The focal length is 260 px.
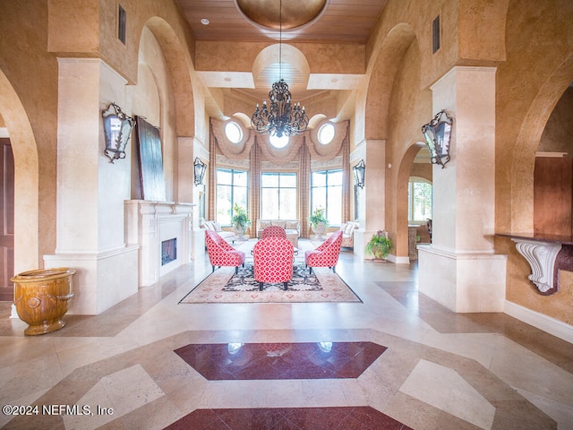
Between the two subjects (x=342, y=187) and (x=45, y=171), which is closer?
(x=45, y=171)

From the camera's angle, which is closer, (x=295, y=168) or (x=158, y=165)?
(x=158, y=165)

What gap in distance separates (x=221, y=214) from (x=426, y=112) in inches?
374

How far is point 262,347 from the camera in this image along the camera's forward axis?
2.61 meters

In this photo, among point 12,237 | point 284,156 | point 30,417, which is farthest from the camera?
point 284,156

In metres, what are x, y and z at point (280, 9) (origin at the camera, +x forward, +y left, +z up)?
(5.63, 0.13, 4.48)

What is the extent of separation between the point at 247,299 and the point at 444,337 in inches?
103

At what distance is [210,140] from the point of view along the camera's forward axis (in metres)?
10.9

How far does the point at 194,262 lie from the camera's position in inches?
266

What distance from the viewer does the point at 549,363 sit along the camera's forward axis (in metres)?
2.33

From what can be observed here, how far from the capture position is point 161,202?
4918mm

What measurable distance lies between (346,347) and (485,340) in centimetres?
151

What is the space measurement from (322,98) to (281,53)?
4812 millimetres

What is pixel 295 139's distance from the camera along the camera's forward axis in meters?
12.7

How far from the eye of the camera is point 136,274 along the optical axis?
4.29 metres

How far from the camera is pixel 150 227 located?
4.70 m

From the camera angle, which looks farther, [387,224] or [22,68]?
[387,224]

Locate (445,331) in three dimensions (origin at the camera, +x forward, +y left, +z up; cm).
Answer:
(294, -181, -133)

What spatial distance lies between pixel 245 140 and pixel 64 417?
38.2 feet

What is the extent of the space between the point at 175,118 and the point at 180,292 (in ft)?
16.0

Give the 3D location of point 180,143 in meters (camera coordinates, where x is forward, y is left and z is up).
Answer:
(7.20, 2.96, 1.98)

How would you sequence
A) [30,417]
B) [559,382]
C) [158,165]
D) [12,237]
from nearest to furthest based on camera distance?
[30,417], [559,382], [12,237], [158,165]

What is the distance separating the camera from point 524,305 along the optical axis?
327 centimetres
